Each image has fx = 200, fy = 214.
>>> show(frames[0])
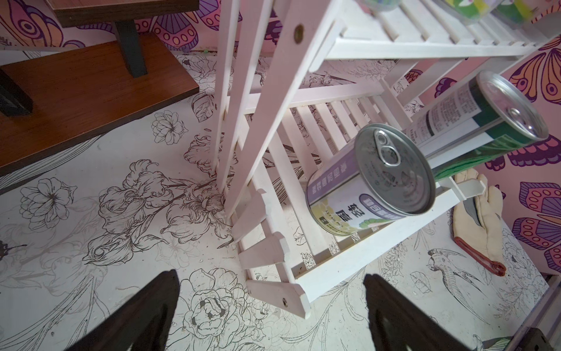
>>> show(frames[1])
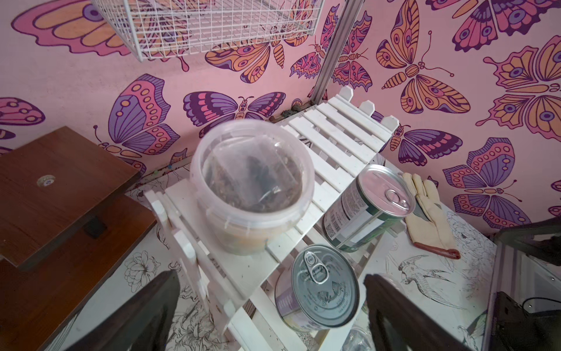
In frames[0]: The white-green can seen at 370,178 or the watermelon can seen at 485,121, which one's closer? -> white-green can
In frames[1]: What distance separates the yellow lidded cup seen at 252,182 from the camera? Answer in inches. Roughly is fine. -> 4
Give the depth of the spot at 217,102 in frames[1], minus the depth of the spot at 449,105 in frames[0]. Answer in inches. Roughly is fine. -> 12
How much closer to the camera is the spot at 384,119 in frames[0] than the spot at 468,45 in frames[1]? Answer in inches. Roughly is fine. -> 7
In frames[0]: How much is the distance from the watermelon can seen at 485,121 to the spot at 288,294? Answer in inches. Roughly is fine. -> 8
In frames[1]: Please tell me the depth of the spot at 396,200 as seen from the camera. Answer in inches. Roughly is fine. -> 10
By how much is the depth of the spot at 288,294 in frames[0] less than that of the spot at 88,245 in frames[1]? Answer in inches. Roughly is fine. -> 8
